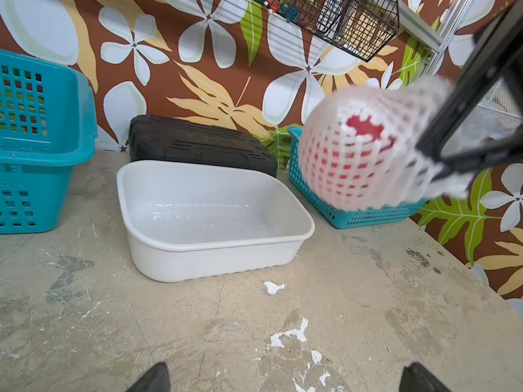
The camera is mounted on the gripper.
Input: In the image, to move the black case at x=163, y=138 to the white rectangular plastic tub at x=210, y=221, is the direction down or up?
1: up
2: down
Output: 2: down
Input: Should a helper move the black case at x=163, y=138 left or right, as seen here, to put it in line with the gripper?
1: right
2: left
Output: 1: right
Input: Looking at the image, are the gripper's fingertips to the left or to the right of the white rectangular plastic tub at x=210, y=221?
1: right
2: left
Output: 1: right
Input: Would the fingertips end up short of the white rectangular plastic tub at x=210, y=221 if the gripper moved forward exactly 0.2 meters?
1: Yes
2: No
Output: 1: Yes
